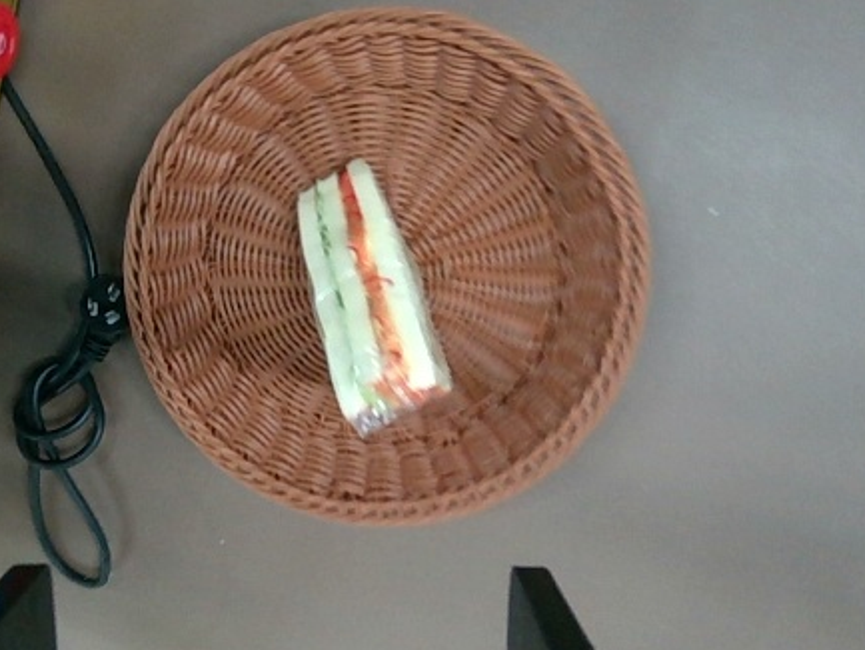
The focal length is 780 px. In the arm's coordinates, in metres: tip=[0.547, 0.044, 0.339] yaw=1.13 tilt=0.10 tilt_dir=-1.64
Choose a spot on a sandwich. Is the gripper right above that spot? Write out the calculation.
Sandwich: pixel (372, 305)
Spot straight below the gripper: (360, 343)
Error right in the picture ≈ 0.004 m
Error up in the picture ≈ 0.016 m
Picture right, in the arm's axes = (cos(yaw), sin(yaw)) = (cos(1.13), sin(1.13)) = (0.427, 0.904)
Picture up, in the arm's axes = (-sin(yaw), cos(yaw)) = (-0.904, 0.427)
Move = error right * picture right + error up * picture up = 0.004 * (0.427, 0.904) + 0.016 * (-0.904, 0.427) = (-0.013, 0.010) m
Goal = tip + move = (0.547, 0.044) + (-0.013, 0.010) = (0.534, 0.054) m
Length of the move = sqrt((-0.013)^2 + 0.010^2) = 0.016 m
Lined up (within 0.02 m)? 0.016 < 0.02, so yes
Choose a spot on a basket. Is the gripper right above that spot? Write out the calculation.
Basket: pixel (202, 199)
Spot straight below the gripper: (360, 343)
Error right in the picture ≈ -0.101 m
Error up in the picture ≈ 0.067 m
Picture right, in the arm's axes = (cos(yaw), sin(yaw)) = (cos(1.13), sin(1.13)) = (0.427, 0.904)
Picture up, in the arm's axes = (-sin(yaw), cos(yaw)) = (-0.904, 0.427)
Move = error right * picture right + error up * picture up = -0.101 * (0.427, 0.904) + 0.067 * (-0.904, 0.427) = (-0.104, -0.063) m
Goal = tip + move = (0.547, 0.044) + (-0.104, -0.063) = (0.443, -0.019) m
Length of the move = sqrt((-0.104)^2 + (-0.063)^2) = 0.122 m
Lined up (within 0.02 m)? 0.122 >= 0.02, so no
